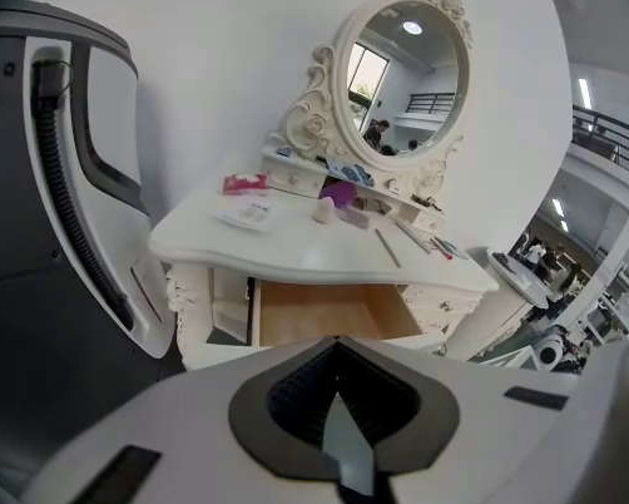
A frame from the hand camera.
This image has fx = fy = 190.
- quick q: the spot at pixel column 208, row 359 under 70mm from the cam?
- no
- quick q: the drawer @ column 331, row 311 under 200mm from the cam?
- no
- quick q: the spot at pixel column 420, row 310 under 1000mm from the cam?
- yes
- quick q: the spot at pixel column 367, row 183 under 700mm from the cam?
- yes
